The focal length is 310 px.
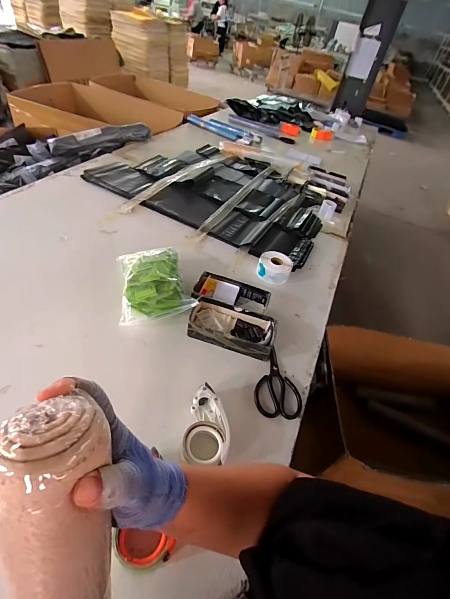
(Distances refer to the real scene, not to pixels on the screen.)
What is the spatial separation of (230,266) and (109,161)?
81.8 centimetres

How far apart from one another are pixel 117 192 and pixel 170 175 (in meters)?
0.275

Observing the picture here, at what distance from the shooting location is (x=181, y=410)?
0.663 meters

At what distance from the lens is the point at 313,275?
105.6 centimetres

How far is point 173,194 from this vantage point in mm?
1259

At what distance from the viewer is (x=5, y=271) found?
892 mm

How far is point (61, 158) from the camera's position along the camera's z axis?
1.485 meters

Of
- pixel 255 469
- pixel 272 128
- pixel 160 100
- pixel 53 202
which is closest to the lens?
pixel 255 469

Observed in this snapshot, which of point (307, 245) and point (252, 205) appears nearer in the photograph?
point (307, 245)

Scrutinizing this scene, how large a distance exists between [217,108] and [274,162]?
98.6cm

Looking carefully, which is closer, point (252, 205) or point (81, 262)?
point (81, 262)

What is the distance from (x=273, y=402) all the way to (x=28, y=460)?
0.586 meters

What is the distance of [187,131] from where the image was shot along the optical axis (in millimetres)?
1931

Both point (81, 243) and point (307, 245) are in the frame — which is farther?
point (307, 245)

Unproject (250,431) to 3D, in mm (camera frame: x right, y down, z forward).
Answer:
(54, 281, 661)

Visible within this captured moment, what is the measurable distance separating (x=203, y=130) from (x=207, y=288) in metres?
1.513

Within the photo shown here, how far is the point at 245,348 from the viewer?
2.510ft

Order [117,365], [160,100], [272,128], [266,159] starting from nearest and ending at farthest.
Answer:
[117,365]
[266,159]
[272,128]
[160,100]

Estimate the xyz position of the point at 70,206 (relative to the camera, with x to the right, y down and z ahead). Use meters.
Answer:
(-0.535, -0.325, 1.083)

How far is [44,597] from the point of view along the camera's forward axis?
0.738 feet

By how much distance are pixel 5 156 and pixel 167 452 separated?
150.1 cm

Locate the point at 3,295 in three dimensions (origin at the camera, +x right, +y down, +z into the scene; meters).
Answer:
(-0.578, -0.011, 0.813)

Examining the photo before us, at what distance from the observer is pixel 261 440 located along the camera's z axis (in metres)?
0.652
